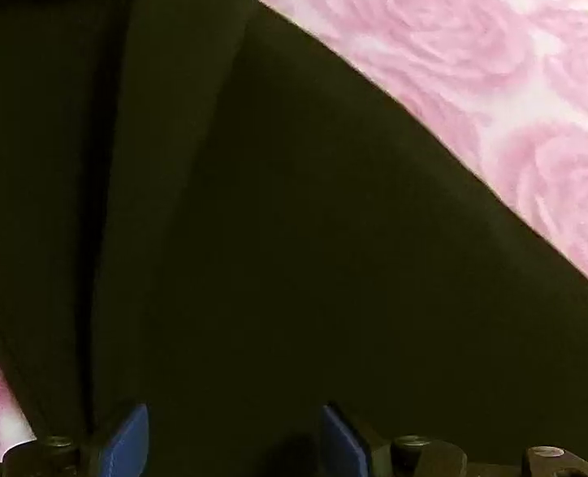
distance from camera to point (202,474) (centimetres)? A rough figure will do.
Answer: 16 cm
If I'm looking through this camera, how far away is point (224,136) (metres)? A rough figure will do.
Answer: 0.22 m
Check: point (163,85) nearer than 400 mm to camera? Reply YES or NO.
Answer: YES
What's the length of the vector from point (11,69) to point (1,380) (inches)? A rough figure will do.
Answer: 5 in
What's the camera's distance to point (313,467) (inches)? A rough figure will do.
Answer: 6 in
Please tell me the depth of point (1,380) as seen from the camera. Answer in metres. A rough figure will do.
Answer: 0.16 m
